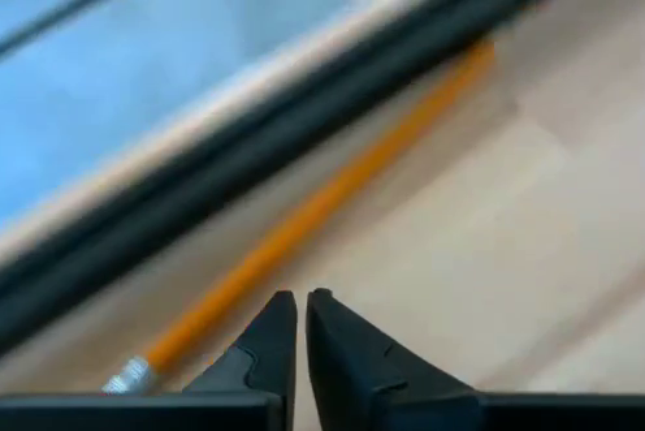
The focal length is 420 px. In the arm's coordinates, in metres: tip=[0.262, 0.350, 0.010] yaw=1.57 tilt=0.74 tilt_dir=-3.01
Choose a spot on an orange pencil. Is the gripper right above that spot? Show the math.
Orange pencil: pixel (303, 223)
Going straight down, the gripper lands at: (309, 322)
Gap right in the image ≈ 0.000 m
Gap up in the image ≈ 0.031 m
Image right, in the arm's axes = (cos(yaw), sin(yaw)) = (cos(1.57), sin(1.57)) = (0.001, 1.000)
Image up, in the arm's axes = (-sin(yaw), cos(yaw)) = (-1.000, 0.001)
Move = gap right · image right + gap up · image up = 0.000 · (0.001, 1.000) + 0.031 · (-1.000, 0.001) = (-0.031, 0.000) m
Goal = tip + move = (0.262, 0.350) + (-0.031, 0.000) = (0.231, 0.350) m
Distance to move = √((-0.031)² + 0.000²) = 0.031 m
Lined up (within 0.02 m)? 0.031 ≥ 0.02, so no
